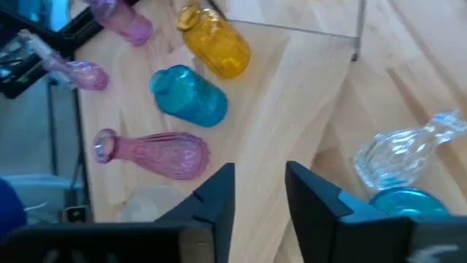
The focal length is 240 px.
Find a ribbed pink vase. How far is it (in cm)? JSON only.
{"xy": [171, 153], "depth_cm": 29.3}
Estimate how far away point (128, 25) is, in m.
0.469
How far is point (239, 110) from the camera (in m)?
0.339
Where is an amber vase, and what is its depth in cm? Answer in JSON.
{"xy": [214, 41], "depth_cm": 27.9}
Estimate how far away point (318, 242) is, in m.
0.071
